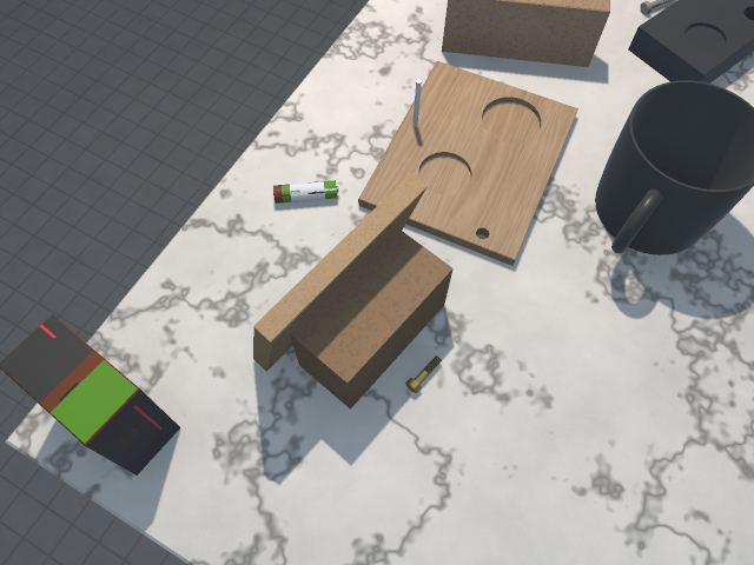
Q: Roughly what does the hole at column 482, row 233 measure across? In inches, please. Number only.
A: 0.4
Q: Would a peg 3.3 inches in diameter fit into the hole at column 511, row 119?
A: no
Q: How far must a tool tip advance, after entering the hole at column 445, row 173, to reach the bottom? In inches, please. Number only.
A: 0.2
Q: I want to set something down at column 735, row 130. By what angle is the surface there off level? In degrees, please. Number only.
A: 89
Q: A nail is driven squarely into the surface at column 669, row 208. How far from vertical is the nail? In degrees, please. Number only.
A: 89
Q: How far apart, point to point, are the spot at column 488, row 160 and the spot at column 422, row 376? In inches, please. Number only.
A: 7.6
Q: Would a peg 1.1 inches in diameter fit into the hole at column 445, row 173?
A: yes
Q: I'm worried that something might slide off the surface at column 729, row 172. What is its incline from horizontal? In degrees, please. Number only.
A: 88
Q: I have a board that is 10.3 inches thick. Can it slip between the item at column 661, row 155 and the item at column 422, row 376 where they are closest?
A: no
